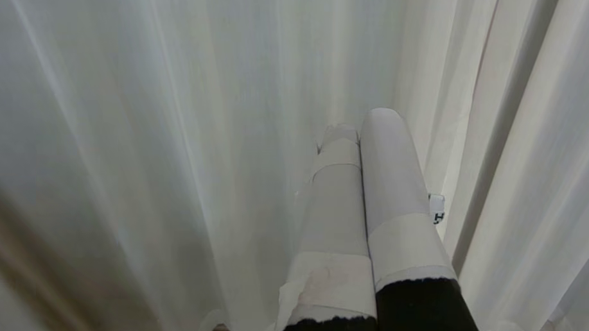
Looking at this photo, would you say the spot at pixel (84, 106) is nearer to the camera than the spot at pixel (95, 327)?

Yes

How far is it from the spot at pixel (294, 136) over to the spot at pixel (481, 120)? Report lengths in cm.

28.9 cm

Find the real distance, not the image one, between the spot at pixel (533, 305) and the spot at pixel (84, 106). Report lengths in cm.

107.7 cm

